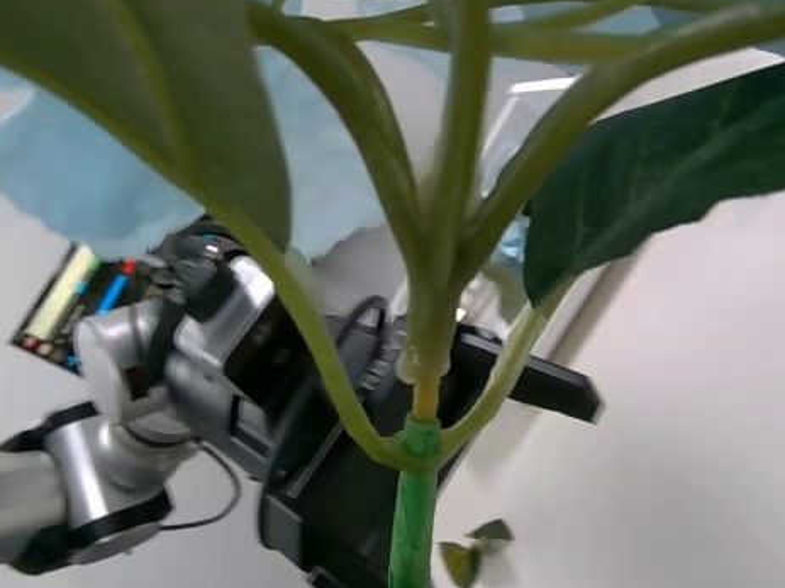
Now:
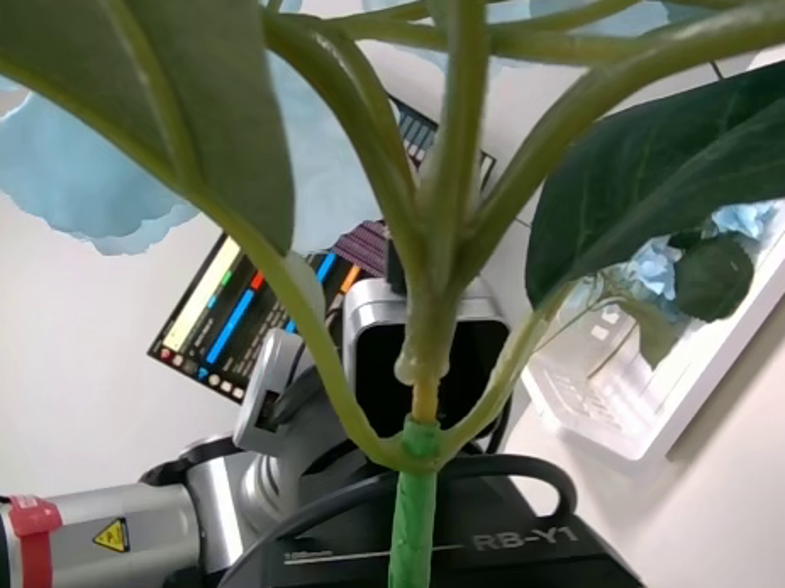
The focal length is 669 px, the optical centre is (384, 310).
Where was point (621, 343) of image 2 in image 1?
[482, 305]
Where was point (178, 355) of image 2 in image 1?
[45, 343]
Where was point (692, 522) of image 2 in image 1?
[542, 456]
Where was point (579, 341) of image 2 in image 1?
hidden
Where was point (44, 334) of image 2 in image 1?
out of view
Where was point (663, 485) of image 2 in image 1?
[519, 427]
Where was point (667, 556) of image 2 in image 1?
[522, 488]
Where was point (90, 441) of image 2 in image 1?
out of view
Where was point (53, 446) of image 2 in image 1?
out of view
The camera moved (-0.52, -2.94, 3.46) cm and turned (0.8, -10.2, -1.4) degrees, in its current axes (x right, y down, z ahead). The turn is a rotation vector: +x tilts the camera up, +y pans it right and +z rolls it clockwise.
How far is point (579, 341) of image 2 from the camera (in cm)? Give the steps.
In image 1: hidden, so can't triangulate
Estimated depth ≈ 86.8 cm
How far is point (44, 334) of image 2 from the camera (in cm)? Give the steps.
In image 1: out of view, so can't triangulate
Estimated depth ≈ 234.3 cm
